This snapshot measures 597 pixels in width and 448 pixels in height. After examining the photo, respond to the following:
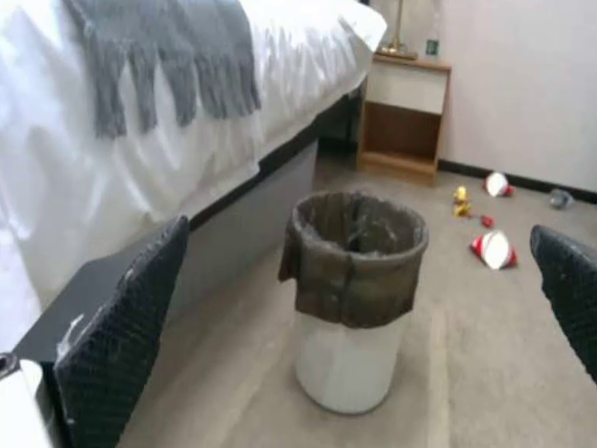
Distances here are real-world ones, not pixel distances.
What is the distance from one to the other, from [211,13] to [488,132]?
1.668m

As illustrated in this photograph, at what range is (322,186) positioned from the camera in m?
1.635

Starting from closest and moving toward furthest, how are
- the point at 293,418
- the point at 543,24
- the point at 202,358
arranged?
the point at 293,418
the point at 202,358
the point at 543,24

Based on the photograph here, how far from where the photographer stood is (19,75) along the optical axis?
37.9 cm

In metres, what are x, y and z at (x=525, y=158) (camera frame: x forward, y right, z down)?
(1.868, 1.149, -0.249)

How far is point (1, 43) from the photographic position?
1.207ft

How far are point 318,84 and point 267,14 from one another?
1.022ft

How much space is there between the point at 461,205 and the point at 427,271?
0.554m

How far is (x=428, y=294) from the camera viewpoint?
1.037 meters

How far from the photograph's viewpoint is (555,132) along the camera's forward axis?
1790mm

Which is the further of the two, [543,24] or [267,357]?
[543,24]

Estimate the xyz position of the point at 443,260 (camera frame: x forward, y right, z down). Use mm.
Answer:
(1207, 467, 87)

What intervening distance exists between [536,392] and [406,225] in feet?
1.277

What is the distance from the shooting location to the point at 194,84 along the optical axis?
0.613 meters

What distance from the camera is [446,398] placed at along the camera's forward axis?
73.9 centimetres

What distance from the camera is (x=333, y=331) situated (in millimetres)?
625

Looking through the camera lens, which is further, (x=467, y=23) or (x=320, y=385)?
(x=467, y=23)

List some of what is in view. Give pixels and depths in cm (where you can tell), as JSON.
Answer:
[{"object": "trash can", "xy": [354, 298], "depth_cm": 59.4}, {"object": "nightstand", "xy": [404, 118]}]
